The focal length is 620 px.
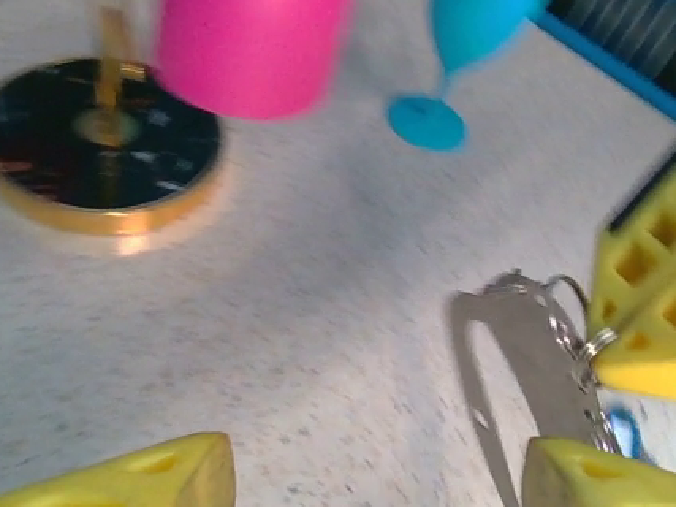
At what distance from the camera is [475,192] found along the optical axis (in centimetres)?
49.4

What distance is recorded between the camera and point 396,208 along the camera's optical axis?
462mm

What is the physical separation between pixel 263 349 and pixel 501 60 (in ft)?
1.43

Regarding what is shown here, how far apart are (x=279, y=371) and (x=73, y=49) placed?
1.030 feet

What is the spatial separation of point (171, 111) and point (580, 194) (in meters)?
0.34

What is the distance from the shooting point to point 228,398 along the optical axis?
337 mm

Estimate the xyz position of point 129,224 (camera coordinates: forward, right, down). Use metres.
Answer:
(0.381, -0.127, -0.018)

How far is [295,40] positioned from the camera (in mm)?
244

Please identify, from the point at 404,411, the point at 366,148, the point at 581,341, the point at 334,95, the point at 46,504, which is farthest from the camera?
the point at 334,95

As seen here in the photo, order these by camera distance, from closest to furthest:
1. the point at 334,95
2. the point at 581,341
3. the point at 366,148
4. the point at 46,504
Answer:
1. the point at 46,504
2. the point at 581,341
3. the point at 366,148
4. the point at 334,95

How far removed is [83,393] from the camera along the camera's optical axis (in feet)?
1.05

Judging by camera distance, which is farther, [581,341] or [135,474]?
[581,341]

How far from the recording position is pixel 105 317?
13.80 inches

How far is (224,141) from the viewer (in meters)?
0.43

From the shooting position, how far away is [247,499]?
307 mm

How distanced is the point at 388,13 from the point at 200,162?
0.33 meters

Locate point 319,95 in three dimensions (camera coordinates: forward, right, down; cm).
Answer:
(28.0, -0.8, -7.2)

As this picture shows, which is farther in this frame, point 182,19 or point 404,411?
point 404,411

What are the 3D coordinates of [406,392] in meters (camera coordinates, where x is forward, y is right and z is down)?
(0.364, 0.041, 0.082)

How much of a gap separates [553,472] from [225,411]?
0.27m

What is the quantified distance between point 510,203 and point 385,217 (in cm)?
11.6

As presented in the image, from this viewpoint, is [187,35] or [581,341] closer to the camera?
[581,341]

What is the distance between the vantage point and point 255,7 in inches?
9.07
